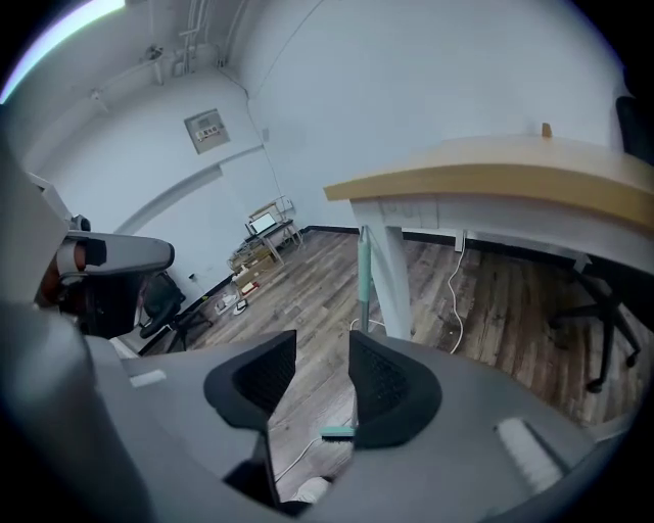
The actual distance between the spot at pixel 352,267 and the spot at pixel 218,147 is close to 2122 mm.
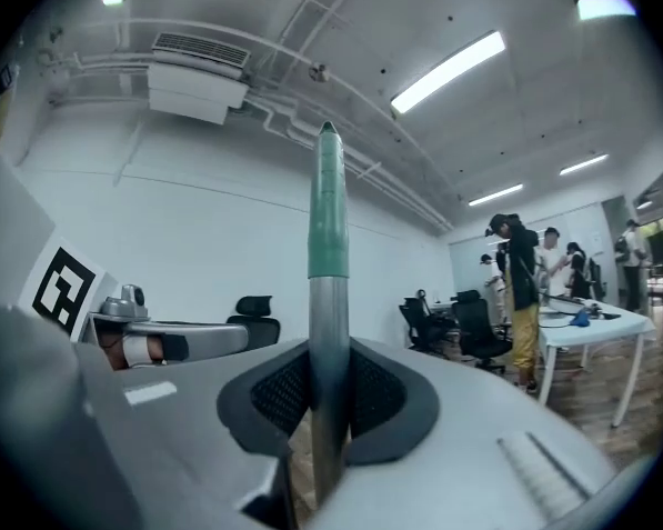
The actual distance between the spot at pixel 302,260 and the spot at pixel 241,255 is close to 618 mm.
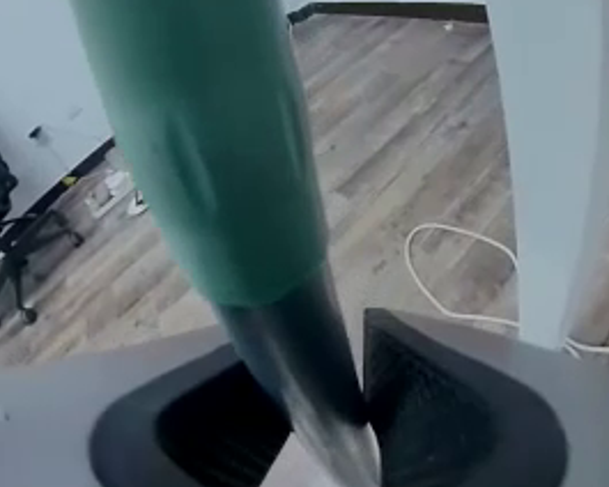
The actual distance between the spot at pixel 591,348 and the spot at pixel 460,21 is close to 1166 mm.
